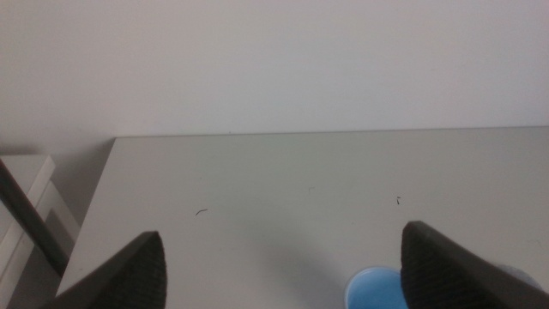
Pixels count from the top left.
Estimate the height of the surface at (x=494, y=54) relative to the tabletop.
12.9cm.

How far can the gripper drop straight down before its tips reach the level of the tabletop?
28.4cm.

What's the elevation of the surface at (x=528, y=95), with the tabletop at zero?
6.3cm.

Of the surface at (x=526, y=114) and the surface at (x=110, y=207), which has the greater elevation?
The surface at (x=526, y=114).

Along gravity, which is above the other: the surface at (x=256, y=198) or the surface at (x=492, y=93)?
The surface at (x=492, y=93).

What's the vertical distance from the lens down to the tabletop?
38.7cm.

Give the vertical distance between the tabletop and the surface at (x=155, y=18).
18.5cm.

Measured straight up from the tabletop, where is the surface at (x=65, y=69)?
11.8cm.

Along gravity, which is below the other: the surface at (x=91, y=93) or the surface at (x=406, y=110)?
The surface at (x=406, y=110).

